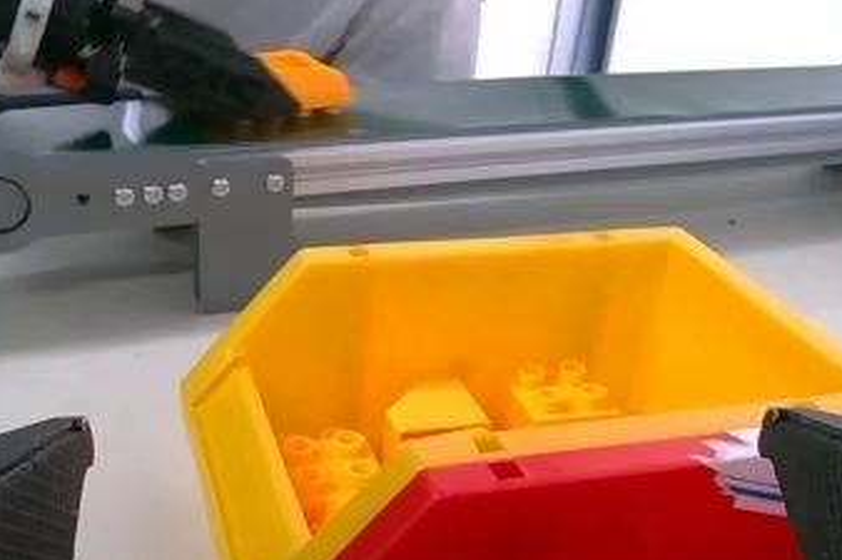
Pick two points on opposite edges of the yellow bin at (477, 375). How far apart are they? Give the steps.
True span: about 18.0 cm
Edge pixels: (202, 473), (749, 279)
Span in pixels = sqrt((749 - 202)^2 + (473 - 279)^2) = 580 px
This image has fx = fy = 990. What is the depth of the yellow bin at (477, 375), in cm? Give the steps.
Distance = focal length * true span / span in pixels = 990 * 18.0 / 580 = 30.7 cm
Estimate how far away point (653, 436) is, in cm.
21.8
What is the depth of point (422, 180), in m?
0.460
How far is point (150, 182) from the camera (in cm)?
40.0
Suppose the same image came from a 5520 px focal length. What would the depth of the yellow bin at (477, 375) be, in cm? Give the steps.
Distance = focal length * true span / span in pixels = 5520 * 18.0 / 580 = 171.3 cm
